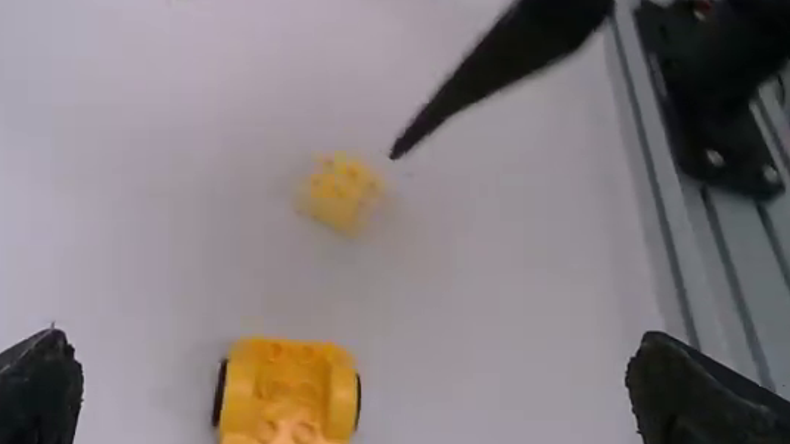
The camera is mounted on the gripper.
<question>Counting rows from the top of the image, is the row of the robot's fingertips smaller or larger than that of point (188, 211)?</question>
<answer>larger</answer>
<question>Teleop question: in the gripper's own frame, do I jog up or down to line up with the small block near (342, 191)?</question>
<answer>down</answer>
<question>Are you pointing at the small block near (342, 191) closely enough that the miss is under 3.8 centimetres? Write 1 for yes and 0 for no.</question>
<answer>0</answer>
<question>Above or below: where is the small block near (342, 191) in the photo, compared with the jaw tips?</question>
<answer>above</answer>
